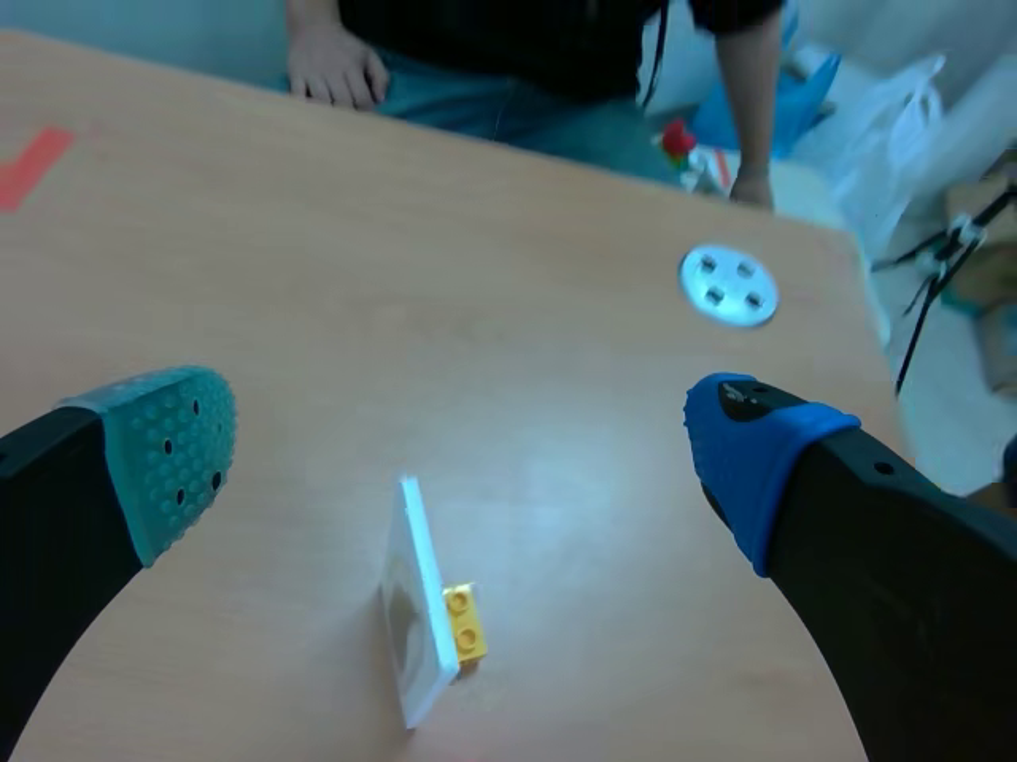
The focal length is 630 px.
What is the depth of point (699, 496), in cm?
35.7
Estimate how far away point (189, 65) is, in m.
0.925
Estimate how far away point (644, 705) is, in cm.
28.9
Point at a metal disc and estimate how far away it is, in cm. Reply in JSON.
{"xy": [725, 281], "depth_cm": 45.9}
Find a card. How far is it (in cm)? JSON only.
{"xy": [421, 646], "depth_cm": 20.8}
